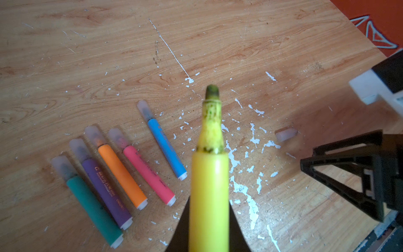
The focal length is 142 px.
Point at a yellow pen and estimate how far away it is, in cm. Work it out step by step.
Pixel: (209, 185)
Opposite edges: (191, 168), (228, 168)
Apparent size = 228 - 191 = 37 px
Physical size: about 1.4 cm
Distance from the camera = focal length * physical size / apparent size = 142 * 1.4 / 37 = 5.4 cm
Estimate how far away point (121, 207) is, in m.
0.18
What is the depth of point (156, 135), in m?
0.22
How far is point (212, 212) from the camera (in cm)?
4.9
